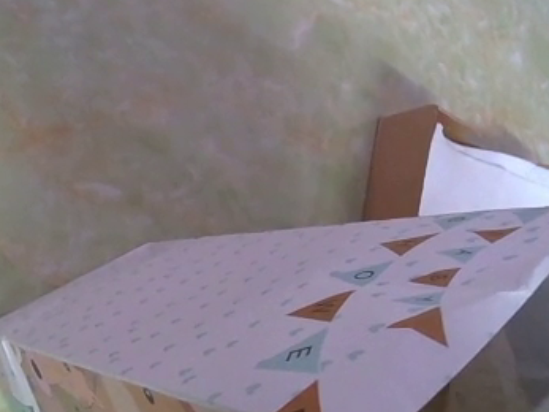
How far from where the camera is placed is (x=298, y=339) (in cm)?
14.8

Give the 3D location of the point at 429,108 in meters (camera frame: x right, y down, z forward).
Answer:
(0.113, -0.071, 0.469)

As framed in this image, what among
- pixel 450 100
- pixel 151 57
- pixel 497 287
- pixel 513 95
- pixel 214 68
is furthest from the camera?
pixel 513 95

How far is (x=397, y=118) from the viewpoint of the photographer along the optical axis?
492 mm

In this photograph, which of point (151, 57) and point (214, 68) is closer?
point (151, 57)

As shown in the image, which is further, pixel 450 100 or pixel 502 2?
pixel 502 2

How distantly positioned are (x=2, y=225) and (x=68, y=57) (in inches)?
4.15

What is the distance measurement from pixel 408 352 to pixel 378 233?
8.3cm

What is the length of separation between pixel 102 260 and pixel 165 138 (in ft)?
0.287

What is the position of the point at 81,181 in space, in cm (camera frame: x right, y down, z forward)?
(-11.1, -1.4, 35.1)

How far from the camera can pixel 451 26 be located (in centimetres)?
58.2

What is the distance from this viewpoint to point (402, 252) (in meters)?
0.180

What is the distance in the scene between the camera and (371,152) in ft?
1.640

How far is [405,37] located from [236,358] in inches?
17.58

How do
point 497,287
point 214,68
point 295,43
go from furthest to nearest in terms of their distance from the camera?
point 295,43, point 214,68, point 497,287

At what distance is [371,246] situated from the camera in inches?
7.70

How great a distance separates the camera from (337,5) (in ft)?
1.623

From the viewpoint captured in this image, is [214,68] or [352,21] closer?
[214,68]

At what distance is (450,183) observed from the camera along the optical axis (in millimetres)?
504

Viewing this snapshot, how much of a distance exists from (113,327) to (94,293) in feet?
0.237

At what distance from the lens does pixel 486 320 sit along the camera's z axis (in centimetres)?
12.5

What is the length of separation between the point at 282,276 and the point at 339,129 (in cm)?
29.5

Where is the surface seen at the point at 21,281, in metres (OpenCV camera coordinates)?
(-0.137, 0.041, 0.324)
